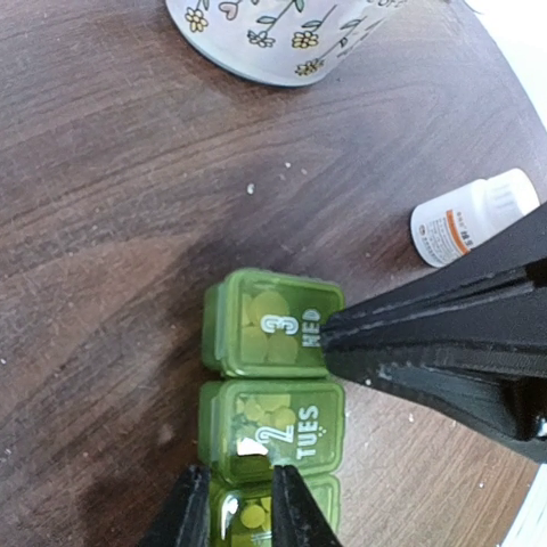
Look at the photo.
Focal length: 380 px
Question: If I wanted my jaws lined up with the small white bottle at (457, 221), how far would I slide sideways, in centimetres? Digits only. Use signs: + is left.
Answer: -9.4

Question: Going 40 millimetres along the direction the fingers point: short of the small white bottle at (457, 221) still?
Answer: yes

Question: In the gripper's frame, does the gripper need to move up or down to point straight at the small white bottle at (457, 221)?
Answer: up

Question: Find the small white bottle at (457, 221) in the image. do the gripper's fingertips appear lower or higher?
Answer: lower

